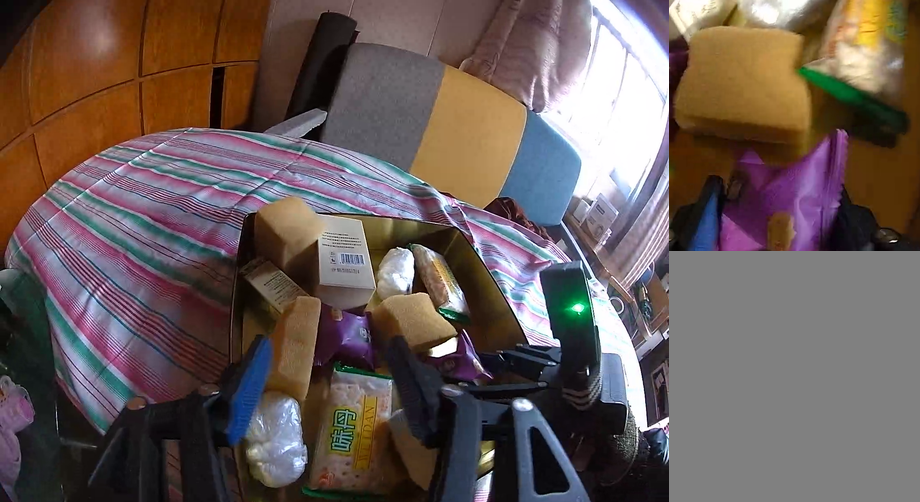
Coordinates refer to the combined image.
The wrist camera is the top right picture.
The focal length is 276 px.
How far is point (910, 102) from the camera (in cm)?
14.6
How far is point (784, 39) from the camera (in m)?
0.135
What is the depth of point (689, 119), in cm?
12.8
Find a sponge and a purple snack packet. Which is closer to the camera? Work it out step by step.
Sponge: pixel (744, 88), depth ≈ 12.6 cm
Purple snack packet: pixel (786, 209), depth ≈ 9.6 cm
Comparison: 9.6 < 12.6
Answer: purple snack packet
